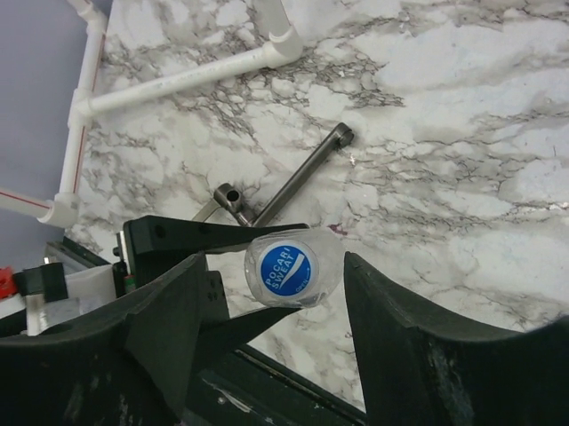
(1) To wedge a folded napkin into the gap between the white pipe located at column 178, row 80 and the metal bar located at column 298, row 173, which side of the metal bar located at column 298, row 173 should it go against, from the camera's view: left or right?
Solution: Left
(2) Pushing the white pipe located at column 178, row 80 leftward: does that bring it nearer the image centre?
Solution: No
